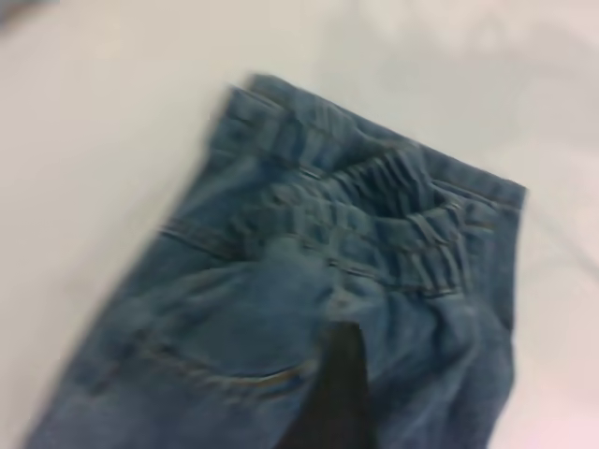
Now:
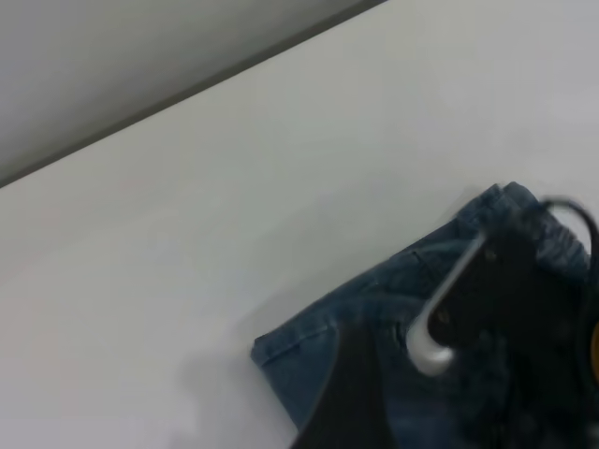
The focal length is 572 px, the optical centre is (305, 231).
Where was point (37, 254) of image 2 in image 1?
out of view
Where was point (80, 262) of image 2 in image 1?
out of view
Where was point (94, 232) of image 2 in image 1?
out of view
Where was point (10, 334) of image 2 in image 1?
out of view
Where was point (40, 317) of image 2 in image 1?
out of view
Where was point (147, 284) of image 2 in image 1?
out of view
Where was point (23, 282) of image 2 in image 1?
out of view
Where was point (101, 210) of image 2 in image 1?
out of view
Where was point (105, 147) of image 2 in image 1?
out of view
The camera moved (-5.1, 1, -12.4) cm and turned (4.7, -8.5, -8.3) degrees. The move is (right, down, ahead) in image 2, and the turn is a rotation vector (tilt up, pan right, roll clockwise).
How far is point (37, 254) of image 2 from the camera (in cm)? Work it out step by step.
Same point in image 1: out of view, so can't triangulate
Depth by eye ≈ 43.3 cm
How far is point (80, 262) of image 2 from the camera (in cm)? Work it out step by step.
Same point in image 1: out of view, so can't triangulate
Depth by eye ≈ 43.0 cm
